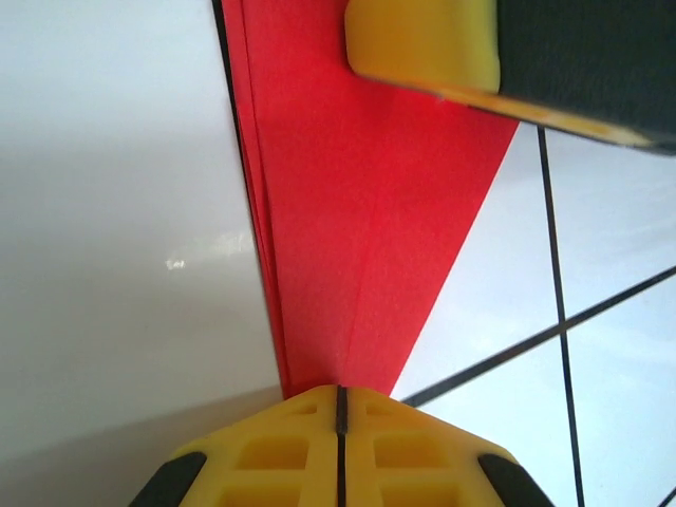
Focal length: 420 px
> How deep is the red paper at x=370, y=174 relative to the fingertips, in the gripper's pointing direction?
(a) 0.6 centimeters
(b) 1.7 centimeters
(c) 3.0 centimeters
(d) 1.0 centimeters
c
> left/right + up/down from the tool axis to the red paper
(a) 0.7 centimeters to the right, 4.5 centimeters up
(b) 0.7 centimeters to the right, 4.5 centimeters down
a
